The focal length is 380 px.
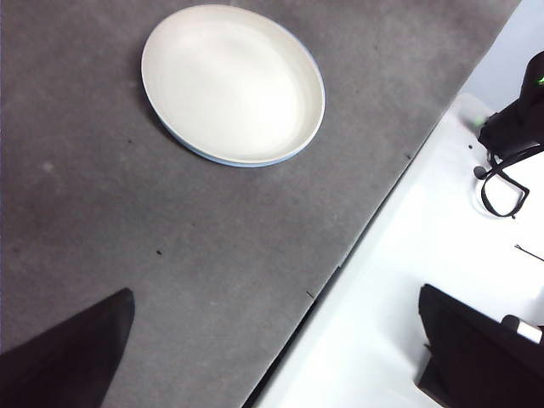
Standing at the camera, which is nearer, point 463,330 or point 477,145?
point 463,330

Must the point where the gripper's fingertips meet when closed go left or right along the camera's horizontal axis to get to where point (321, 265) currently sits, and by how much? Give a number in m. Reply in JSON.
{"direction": "right", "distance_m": 0.046}

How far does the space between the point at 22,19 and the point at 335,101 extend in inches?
14.43

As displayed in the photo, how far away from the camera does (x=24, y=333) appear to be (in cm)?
33.2

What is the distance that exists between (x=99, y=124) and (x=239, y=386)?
0.974 ft

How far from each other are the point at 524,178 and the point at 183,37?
0.472 metres

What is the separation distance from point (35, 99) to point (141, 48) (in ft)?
0.415

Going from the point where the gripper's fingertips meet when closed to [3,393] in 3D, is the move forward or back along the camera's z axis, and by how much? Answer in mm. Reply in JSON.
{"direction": "back", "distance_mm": 51}

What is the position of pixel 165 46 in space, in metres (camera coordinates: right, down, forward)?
(-0.127, -0.177, 0.435)

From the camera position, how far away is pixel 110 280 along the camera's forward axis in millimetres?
361

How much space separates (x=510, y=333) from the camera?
0.088 meters

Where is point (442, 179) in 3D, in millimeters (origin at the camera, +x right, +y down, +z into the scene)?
(206, -31, 488)

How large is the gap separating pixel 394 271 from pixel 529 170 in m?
0.257

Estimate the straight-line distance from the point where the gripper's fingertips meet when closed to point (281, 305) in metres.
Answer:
0.279

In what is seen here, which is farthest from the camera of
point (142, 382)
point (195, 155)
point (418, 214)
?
point (418, 214)

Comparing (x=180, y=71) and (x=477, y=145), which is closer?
(x=180, y=71)

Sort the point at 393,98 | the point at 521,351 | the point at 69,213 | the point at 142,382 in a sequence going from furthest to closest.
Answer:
1. the point at 393,98
2. the point at 69,213
3. the point at 142,382
4. the point at 521,351

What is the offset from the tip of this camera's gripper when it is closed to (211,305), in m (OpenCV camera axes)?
(-0.067, 0.069, 0.253)

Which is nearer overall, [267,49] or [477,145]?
[267,49]

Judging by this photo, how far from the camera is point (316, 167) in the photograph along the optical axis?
455 mm

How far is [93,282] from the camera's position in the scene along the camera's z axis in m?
0.357

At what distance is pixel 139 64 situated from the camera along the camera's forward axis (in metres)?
0.440

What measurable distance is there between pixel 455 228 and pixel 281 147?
9.14 inches

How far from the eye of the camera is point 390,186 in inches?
18.56

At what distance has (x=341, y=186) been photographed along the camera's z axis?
455mm

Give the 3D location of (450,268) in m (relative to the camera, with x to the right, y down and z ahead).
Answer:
(0.200, 0.074, 0.450)

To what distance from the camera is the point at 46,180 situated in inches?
14.74
